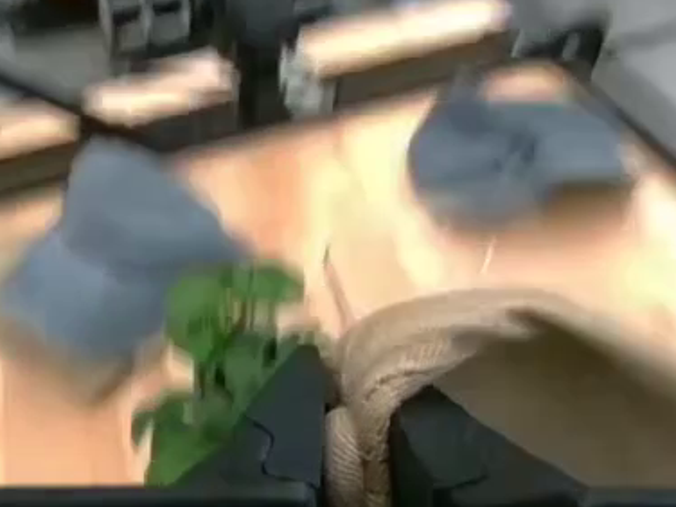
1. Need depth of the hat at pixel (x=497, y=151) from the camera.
Maybe 23.5in.
